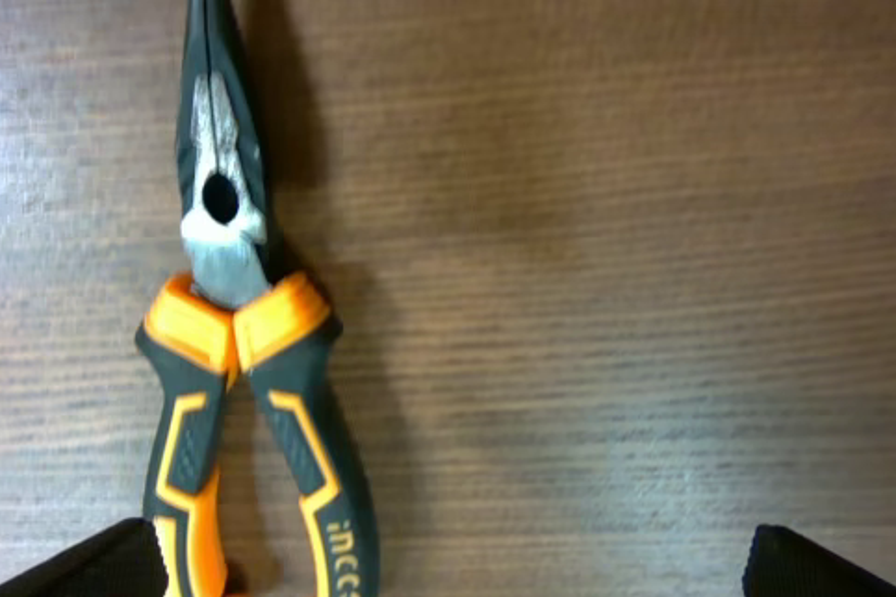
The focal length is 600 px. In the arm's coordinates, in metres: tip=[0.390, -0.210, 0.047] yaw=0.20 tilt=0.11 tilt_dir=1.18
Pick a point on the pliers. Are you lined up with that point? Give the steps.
Pliers: pixel (301, 442)
Where the gripper would land: (443, 392)
Offset right in the image ≈ -0.032 m
Offset up in the image ≈ -0.003 m
Image right, in the arm's axes = (cos(yaw), sin(yaw)) = (cos(0.20), sin(0.20)) = (0.980, 0.199)
Image up, in the arm's axes = (-sin(yaw), cos(yaw)) = (-0.199, 0.980)
Move = offset right × image right + offset up × image up = -0.032 × (0.980, 0.199) + (-0.003) × (-0.199, 0.980) = (-0.031, -0.009) m
Target = tip + move = (0.390, -0.210) + (-0.031, -0.009) = (0.359, -0.219) m
Distance to move = √((-0.031)² + (-0.009)²) = 0.032 m
Lined up (within 0.02 m)? 0.032 ≥ 0.02, so no
